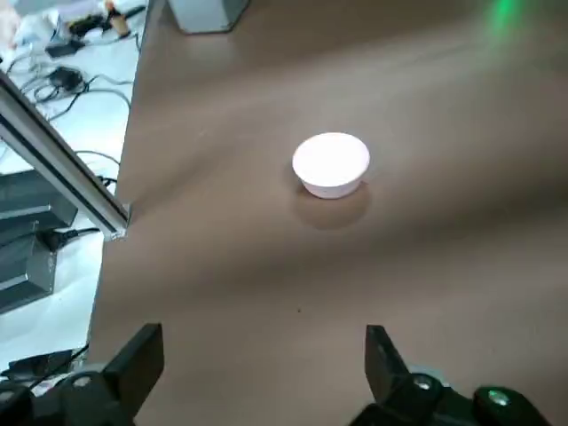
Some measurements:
- What is the direct line distance between the surface at [67, 402] and the surface at [414, 403], in mm? Just the number.
= 90
- What is the direct line distance between the surface at [220, 311] and the surface at [128, 100], in mm? Just the number.
= 643
- What is the direct line distance between the surface at [368, 200] and the surface at [429, 43], in mm? Just the number.
= 470
- I'd like the distance from the camera to the surface at [67, 402]. Report lengths in mm. Just the number.
= 89
- What is the depth value of the surface at [429, 43], in mm? Just the number.
= 768
- In terms of distance from the camera, by what margin does the surface at [128, 100] exceed the surface at [220, 311], in mm? Just the number.
= 379
- Which has the larger depth value, the surface at [208, 122] or the surface at [414, 403]?
= surface at [208, 122]
- Give the depth of the surface at [368, 200] relative to the camera. Report lengths in mm. Just the number.
= 544
